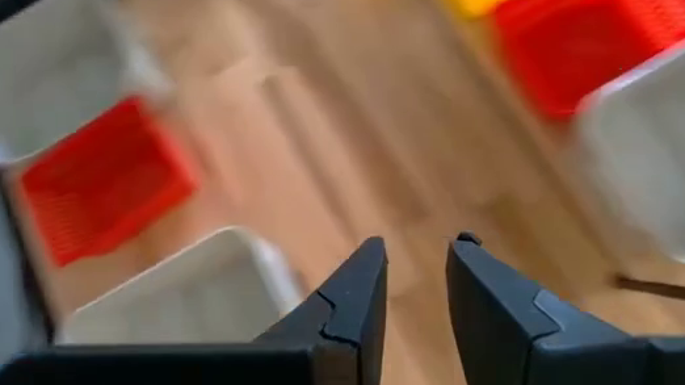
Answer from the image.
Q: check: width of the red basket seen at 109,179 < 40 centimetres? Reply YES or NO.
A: YES
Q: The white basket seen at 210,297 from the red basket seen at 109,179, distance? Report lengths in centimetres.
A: Approx. 18.2 centimetres
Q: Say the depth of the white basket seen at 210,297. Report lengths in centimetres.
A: Approx. 44.3 centimetres
